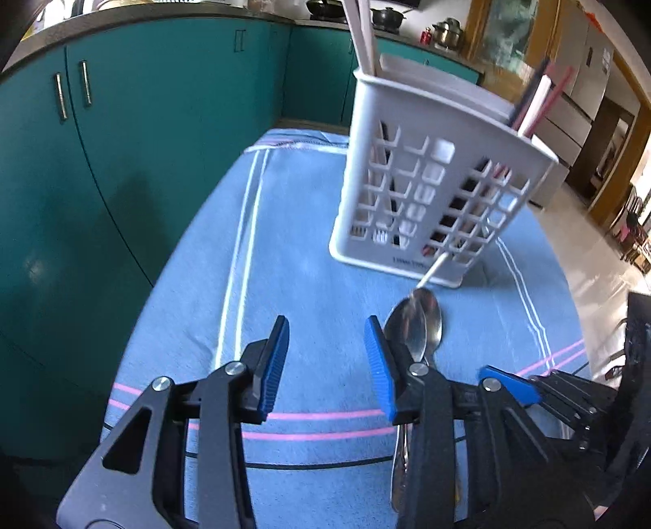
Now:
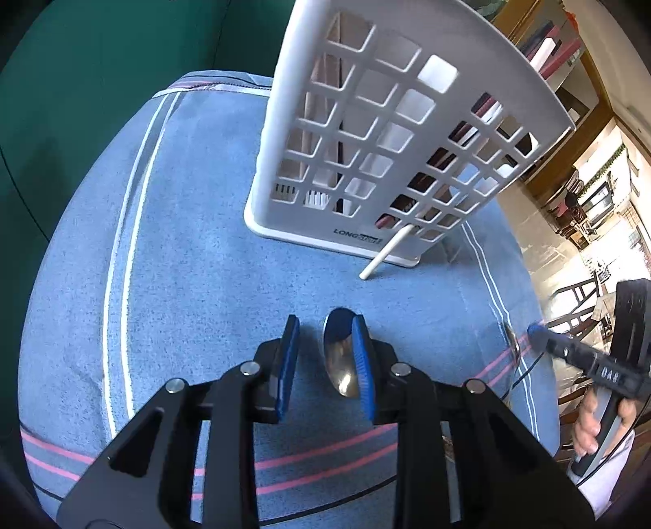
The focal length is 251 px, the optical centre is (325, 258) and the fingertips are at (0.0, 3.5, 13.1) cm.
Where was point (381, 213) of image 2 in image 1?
[424, 244]
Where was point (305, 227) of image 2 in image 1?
[373, 256]
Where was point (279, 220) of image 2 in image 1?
[355, 252]
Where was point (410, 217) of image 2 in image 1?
[445, 246]
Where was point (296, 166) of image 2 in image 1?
[365, 213]
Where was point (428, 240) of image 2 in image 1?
[463, 264]
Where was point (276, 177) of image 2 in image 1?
[352, 222]
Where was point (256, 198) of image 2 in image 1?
[338, 236]
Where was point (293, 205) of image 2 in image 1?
[364, 241]
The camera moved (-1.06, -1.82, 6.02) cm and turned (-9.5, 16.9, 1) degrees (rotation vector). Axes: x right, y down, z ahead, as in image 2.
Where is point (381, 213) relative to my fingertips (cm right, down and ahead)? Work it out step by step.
Same point in image 1: (424, 244)
Lens distortion: too large to triangulate
Depth by eye ≈ 14.0 cm
Right of the camera = (x - centre x) × depth / focal length = (381 - 325) × 14.0 / 251 = 3.1 cm
Down from the camera = (y - centre y) × depth / focal length = (213 - 258) × 14.0 / 251 = -2.5 cm
Offset = (right, down, depth) - fingertips = (3.1, -2.5, 14.0) - (0.0, 3.5, 13.1) = (3.1, -6.0, 0.9) cm
Between the fingers? no
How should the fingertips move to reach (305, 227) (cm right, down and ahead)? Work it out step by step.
Same point in image 1: (373, 256)
Lens distortion: small
With the camera's turn undone = (373, 256) rotated by (9.5, -16.9, -1) degrees = (298, 214)
Shift in y = 214 - 227 = -13 px
Pixels from centre = 214 - 258 = -44 px
Depth = (focal length × move down - pixels from centre × move ahead) / shift = (251 × (-1.82) - (-44) × 6.02) / (-13) = (-456.82 - (-264.88)) / (-13) = -191.94 / (-13) = 14.8 cm
Right of the camera = (x - centre x) × depth / focal length = (305 - 325) × 14.8 / 251 = -1.2 cm
Down from the camera = (y - centre y) × depth / focal length = (227 - 258) × 14.8 / 251 = -1.8 cm
Offset = (right, down, depth) - fingertips = (-1.2, -1.8, 14.8) - (0.0, 3.5, 13.1) = (-1.2, -5.3, 1.7) cm
Between the fingers? no
